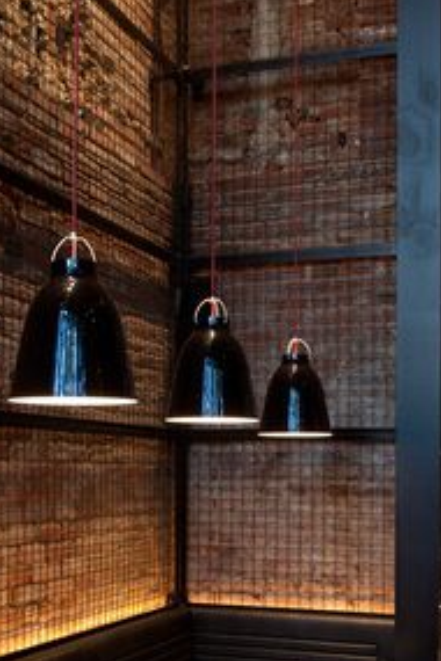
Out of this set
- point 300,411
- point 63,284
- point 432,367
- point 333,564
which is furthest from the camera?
point 333,564

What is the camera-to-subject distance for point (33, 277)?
172 inches

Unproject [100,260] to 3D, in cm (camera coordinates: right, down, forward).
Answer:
(-58, -33, 508)

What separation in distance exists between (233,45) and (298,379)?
2802 mm

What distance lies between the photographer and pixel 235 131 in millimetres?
5977

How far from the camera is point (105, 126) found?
5208 millimetres

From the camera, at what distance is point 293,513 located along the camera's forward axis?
555 centimetres

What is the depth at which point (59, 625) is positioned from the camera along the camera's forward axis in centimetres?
447

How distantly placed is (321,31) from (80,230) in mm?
1887

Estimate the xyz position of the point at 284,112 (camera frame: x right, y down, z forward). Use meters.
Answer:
(0.34, -1.17, 5.88)

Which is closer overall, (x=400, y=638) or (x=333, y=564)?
(x=400, y=638)

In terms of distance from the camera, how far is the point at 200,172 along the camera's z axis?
600 centimetres

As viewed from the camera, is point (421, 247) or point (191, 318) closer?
point (421, 247)

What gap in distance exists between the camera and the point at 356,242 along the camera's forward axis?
5.61m

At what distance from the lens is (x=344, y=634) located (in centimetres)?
508

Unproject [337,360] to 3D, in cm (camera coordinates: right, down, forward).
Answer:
(62, 17, 559)

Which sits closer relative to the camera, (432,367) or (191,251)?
(432,367)

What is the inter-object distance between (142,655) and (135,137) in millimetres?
2644

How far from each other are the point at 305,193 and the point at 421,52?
1332 millimetres

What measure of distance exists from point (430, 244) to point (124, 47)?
79.6 inches

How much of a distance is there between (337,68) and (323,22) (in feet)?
0.87

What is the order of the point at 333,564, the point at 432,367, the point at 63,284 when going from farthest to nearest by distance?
the point at 333,564 > the point at 432,367 > the point at 63,284

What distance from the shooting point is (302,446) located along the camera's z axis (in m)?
5.59
